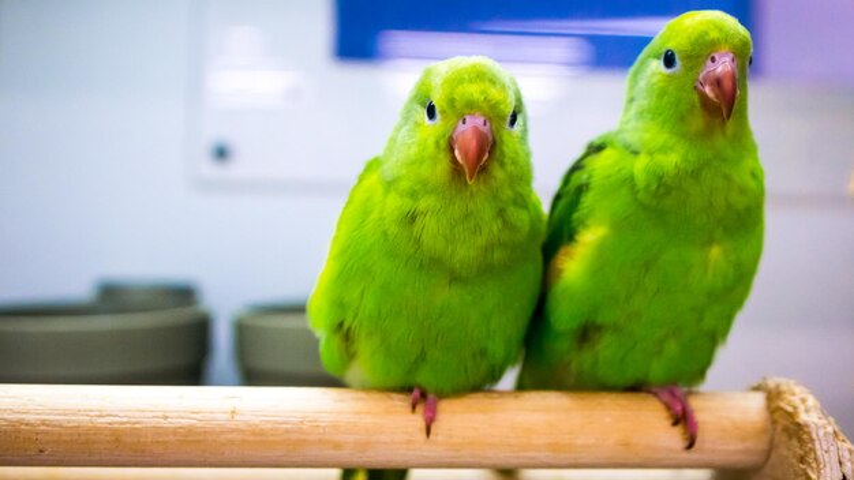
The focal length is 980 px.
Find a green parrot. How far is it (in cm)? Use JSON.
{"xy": [654, 228], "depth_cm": 28.6}
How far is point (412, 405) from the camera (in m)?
0.280
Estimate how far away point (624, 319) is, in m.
0.292
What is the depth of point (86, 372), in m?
0.387
